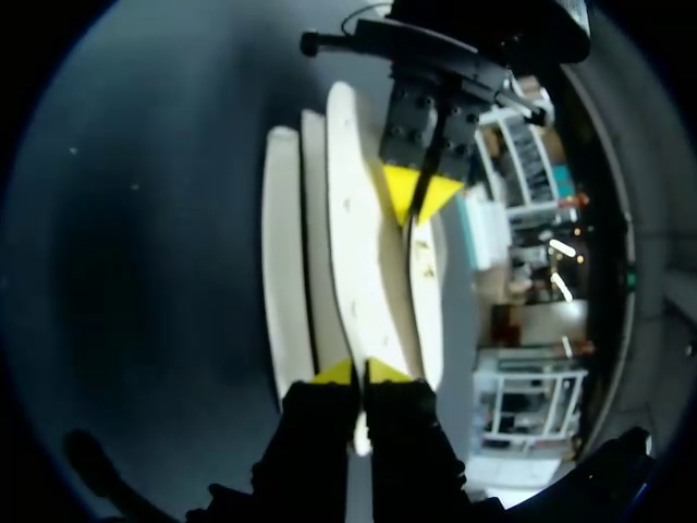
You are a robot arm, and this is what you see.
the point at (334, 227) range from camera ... 10.7 cm
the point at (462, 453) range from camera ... 43.3 cm
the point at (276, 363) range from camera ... 11.9 cm
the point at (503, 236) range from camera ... 141.8 cm
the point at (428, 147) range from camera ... 12.0 cm
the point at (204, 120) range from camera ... 9.4 cm
